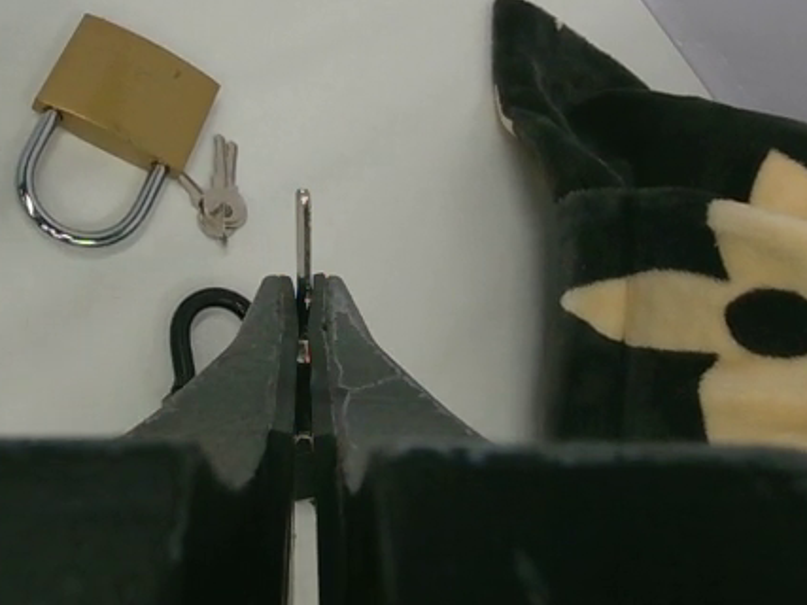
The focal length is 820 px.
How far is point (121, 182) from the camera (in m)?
0.34
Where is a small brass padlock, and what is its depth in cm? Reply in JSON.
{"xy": [127, 93], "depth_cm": 34.4}
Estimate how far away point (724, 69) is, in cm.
58.9
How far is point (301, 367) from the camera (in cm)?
9.9
